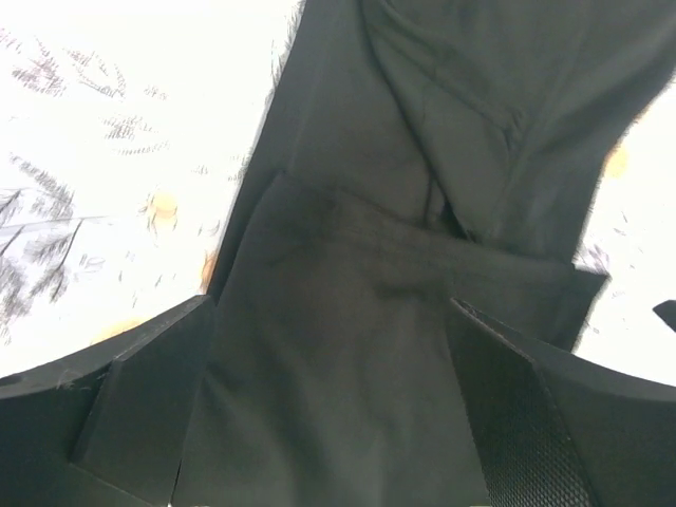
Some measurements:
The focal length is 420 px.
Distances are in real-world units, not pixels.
* **direct distance the point at (202, 237)–the point at (257, 262):** 28 mm
* **direct distance the point at (288, 273)–the point at (329, 260):** 22 mm
* **direct distance the point at (101, 465)–the point at (298, 333):** 139 mm
* **the point at (288, 273) vs the point at (101, 465) farther:** the point at (288, 273)
* **deeper object, the point at (329, 260) vs the point at (658, 413):** the point at (329, 260)
* **lens-to-point at (298, 333) distance:** 216 mm
* **sensor-to-point at (257, 262) distance:** 196 mm
* **the point at (202, 237) distance from lens:** 185 mm
